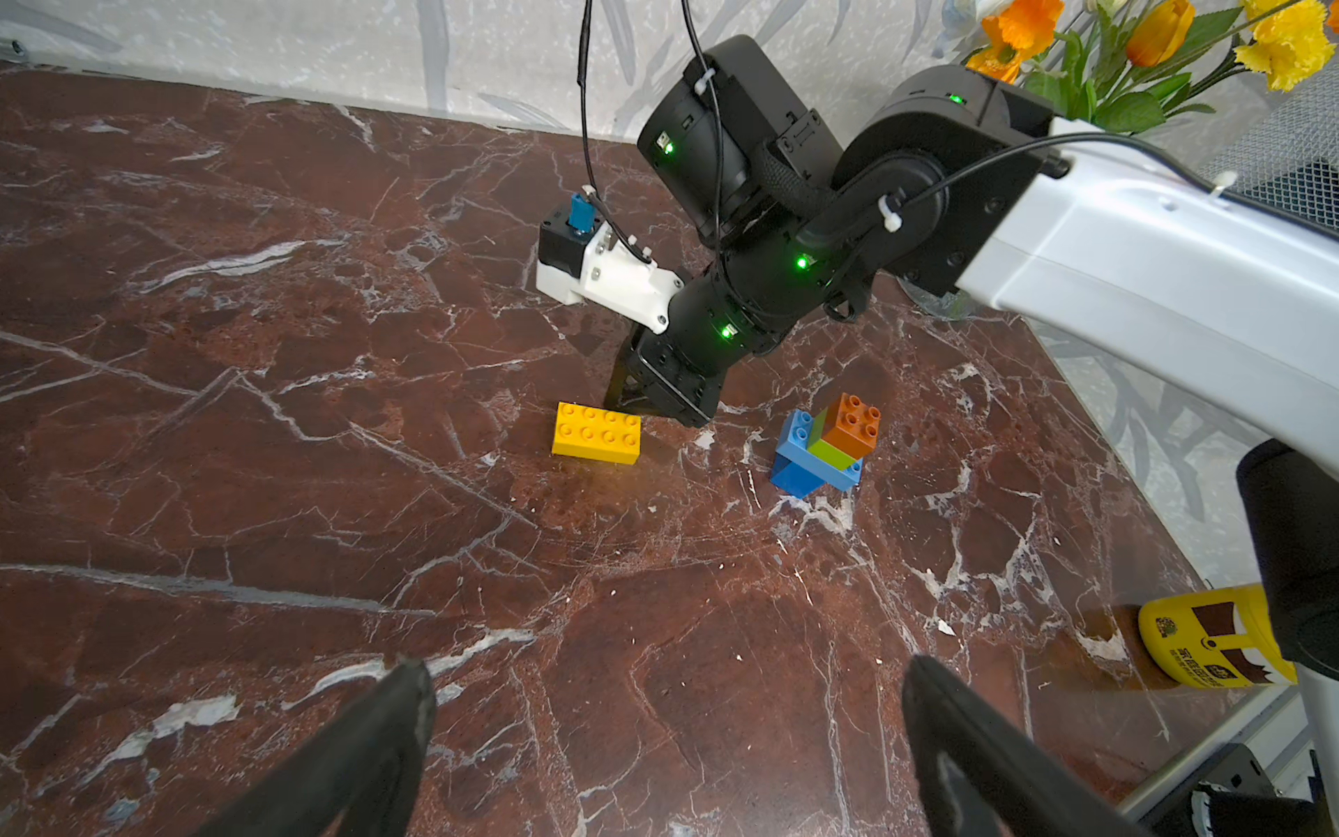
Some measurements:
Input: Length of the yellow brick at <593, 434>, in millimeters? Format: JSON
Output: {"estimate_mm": 63}
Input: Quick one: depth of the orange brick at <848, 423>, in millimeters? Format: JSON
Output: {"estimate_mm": 327}
